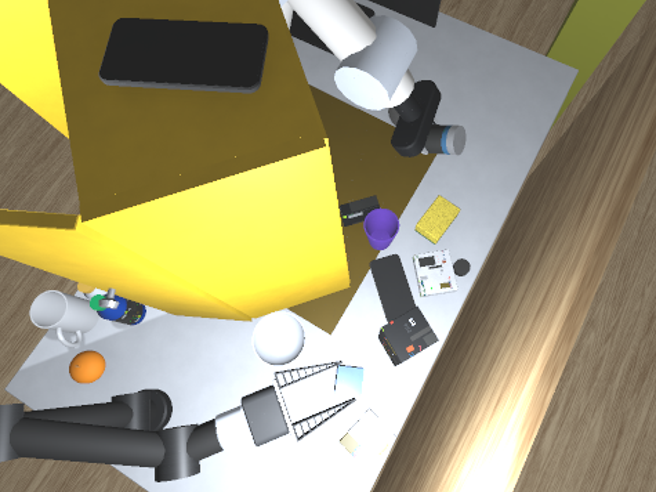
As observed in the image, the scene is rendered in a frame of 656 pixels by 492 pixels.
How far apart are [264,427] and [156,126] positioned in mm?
518

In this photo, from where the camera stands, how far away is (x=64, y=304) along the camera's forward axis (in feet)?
3.367

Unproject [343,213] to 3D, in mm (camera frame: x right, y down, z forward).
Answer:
(33, -70, 987)

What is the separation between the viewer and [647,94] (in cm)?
69.9

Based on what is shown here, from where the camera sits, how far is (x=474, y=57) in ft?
3.788

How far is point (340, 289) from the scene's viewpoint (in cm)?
100.7

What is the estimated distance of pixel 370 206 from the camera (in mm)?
987

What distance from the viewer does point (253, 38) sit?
0.431 metres

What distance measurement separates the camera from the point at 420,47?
46.24 inches

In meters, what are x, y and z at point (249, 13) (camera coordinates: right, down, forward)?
(-0.076, -0.227, 0.450)

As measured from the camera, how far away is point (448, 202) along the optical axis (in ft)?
3.318

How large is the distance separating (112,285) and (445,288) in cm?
62.9

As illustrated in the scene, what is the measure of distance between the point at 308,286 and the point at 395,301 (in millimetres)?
213

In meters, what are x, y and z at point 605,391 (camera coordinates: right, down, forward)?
(0.893, 0.467, 1.466)

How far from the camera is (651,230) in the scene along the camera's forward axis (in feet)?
5.234
